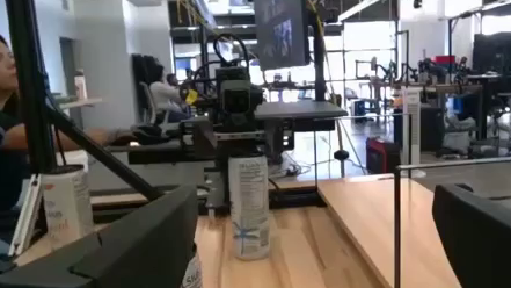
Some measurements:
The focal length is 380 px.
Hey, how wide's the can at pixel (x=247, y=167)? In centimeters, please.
5.5
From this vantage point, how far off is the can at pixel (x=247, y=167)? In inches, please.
21.4
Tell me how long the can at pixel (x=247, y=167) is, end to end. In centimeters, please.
15.3
